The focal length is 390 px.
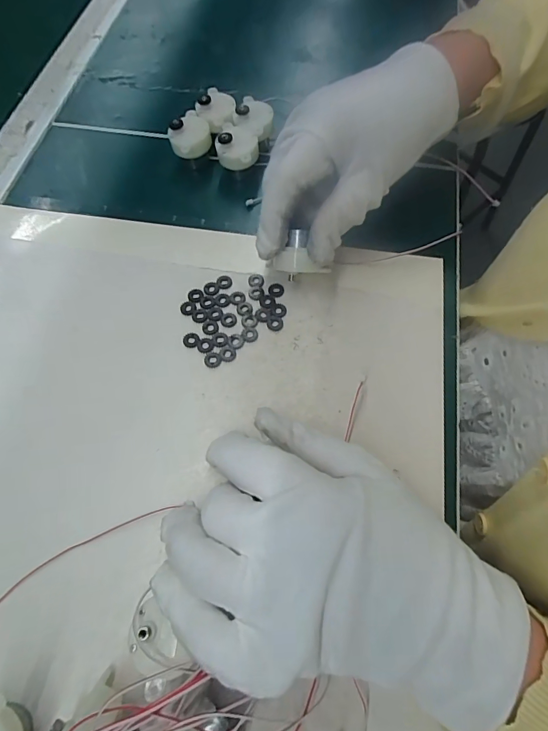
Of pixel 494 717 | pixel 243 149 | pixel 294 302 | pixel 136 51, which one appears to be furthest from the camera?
pixel 136 51

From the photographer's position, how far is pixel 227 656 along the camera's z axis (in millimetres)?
142

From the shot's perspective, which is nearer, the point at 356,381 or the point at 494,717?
the point at 494,717

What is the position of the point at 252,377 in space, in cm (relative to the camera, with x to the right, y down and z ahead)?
(-1.4, 0.8, 24.1)

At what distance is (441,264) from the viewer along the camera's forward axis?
279 millimetres

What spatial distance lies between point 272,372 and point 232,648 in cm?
14.5

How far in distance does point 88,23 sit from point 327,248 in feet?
1.28

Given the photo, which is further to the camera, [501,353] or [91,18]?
[91,18]

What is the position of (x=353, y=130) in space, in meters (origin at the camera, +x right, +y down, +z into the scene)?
(0.043, -0.128, 0.219)

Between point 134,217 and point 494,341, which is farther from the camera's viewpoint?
point 134,217

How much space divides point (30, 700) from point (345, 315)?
263 millimetres

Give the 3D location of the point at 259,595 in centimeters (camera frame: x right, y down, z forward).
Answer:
(-0.6, 9.0, 14.7)

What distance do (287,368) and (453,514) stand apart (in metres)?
0.12

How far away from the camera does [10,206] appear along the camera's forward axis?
302 mm

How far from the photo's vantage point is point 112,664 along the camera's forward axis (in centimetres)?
17.3

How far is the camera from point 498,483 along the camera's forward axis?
22.1 cm

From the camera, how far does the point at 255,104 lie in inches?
12.33

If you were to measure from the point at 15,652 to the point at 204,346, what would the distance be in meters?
0.18

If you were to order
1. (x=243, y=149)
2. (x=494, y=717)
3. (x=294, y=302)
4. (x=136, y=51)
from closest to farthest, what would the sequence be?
(x=494, y=717), (x=294, y=302), (x=243, y=149), (x=136, y=51)

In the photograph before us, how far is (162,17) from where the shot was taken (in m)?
0.41

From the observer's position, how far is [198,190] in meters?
0.32

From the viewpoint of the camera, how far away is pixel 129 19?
40.9 cm

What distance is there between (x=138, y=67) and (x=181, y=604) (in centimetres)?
44.6
